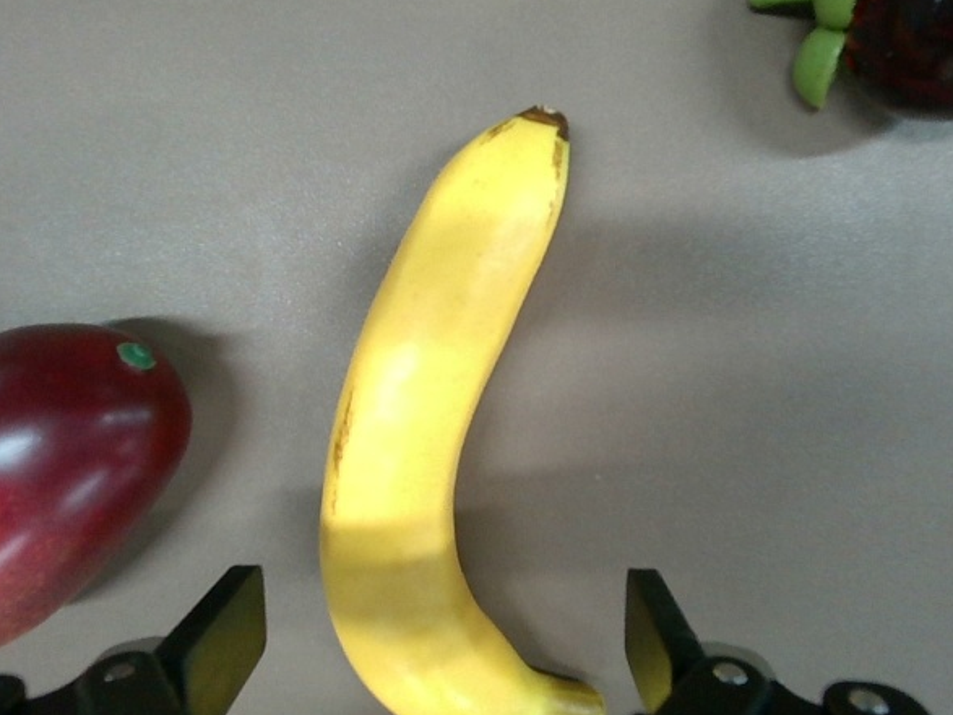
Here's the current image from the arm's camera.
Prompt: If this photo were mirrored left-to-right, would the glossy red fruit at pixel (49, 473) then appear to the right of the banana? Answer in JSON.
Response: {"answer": "yes"}

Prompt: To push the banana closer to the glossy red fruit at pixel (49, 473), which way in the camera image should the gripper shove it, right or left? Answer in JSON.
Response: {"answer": "left"}

